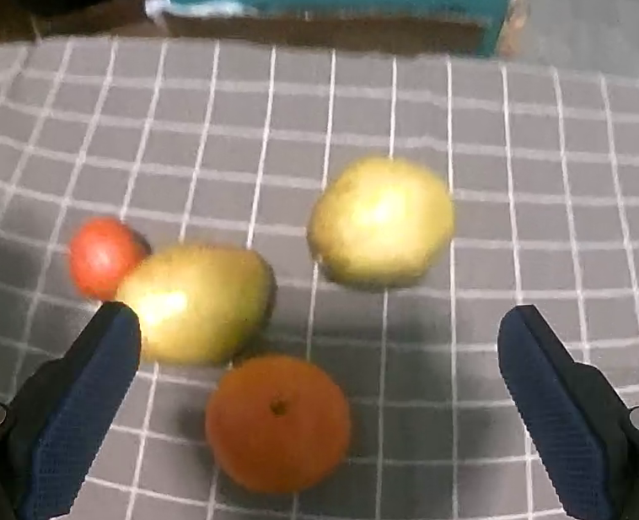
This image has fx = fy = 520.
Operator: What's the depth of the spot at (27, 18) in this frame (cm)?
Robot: Roughly 81.4 cm from the viewpoint.
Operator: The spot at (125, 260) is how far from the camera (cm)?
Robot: About 25.7 cm from the camera.
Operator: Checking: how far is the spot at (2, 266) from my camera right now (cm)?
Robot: The spot at (2, 266) sits about 27.9 cm away.
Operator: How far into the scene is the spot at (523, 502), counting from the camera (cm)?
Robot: 23.9 cm from the camera.
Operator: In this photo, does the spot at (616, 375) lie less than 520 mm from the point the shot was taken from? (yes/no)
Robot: Yes.
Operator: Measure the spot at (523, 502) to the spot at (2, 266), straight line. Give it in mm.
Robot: About 325 mm.
